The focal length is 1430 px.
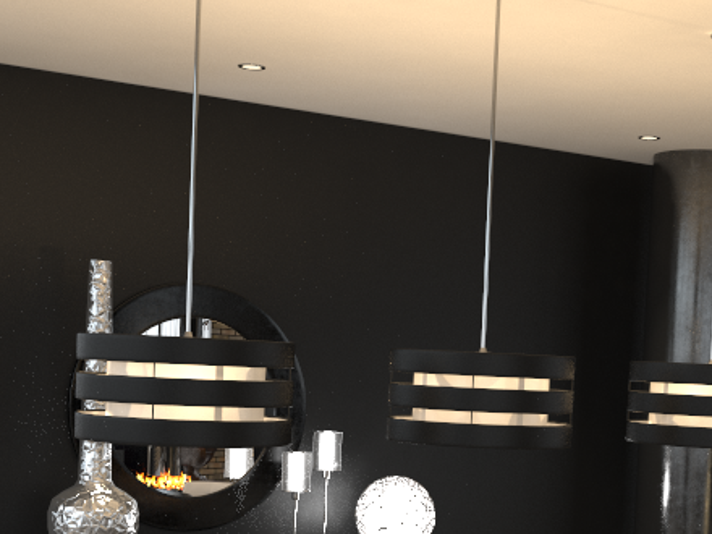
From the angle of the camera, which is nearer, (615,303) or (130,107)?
(130,107)

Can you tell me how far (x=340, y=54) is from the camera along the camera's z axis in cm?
534

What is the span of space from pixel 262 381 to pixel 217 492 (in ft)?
9.45

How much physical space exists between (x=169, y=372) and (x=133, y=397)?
0.36 ft

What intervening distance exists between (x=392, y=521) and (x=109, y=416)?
9.31 ft

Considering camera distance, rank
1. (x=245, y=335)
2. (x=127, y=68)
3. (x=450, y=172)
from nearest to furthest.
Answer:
(x=127, y=68) → (x=245, y=335) → (x=450, y=172)

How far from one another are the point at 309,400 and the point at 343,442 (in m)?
0.26

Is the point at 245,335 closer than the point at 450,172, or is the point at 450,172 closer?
the point at 245,335

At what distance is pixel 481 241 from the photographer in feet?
23.1

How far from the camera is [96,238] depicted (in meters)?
6.11

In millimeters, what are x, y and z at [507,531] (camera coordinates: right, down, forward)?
(751, 1322, 7053)

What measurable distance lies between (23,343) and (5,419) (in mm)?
314

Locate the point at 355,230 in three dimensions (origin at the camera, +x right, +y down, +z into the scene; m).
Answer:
(0.00, -0.16, 6.69)

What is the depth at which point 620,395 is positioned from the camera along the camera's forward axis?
7428 mm

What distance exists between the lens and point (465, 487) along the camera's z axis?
694 cm

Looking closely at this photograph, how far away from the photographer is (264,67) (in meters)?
5.66

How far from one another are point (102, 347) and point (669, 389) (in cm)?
185

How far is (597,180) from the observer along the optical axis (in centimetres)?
739

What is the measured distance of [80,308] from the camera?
6062mm

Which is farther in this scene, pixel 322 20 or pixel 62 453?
pixel 62 453

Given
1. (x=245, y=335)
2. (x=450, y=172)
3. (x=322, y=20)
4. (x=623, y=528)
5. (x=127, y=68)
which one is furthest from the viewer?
(x=623, y=528)

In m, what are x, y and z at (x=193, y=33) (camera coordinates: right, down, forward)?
(-0.55, -0.79, 5.17)

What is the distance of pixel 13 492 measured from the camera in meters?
5.89
